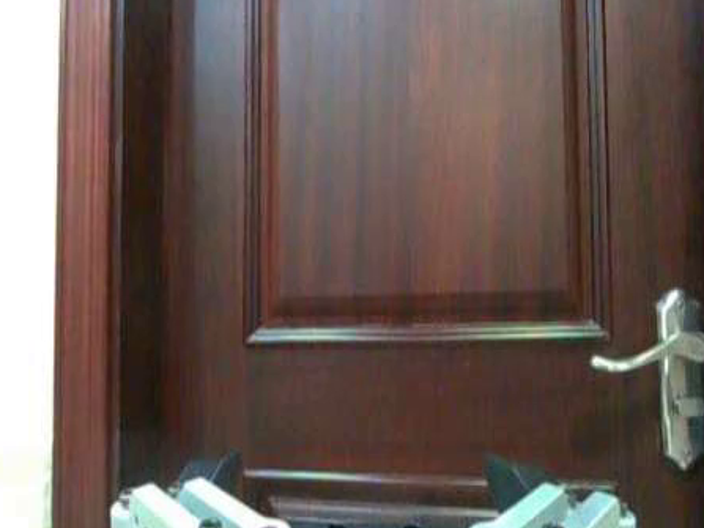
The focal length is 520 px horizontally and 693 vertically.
[request] From this vantage point, how far off is the door @ x=363, y=470?
[reply] The door @ x=363, y=470 sits about 0.636 m away.
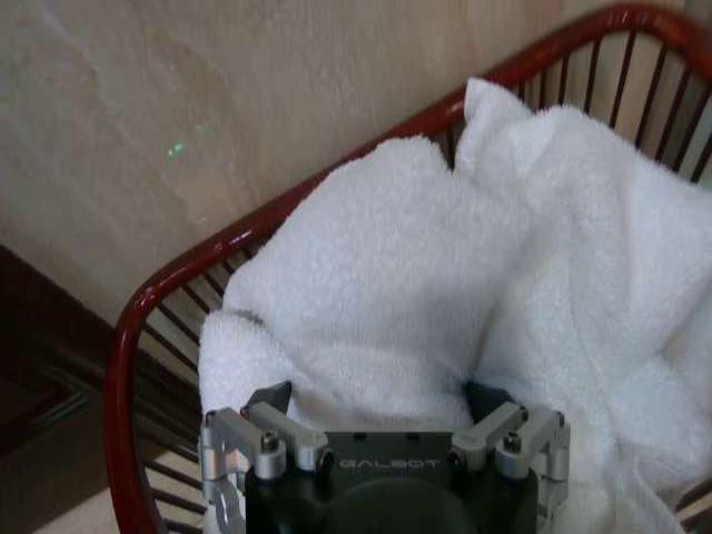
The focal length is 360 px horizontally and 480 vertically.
[request] From this vantage point, how far off is the spot at pixel x=224, y=490?
[reply] The spot at pixel x=224, y=490 sits about 0.144 m away.
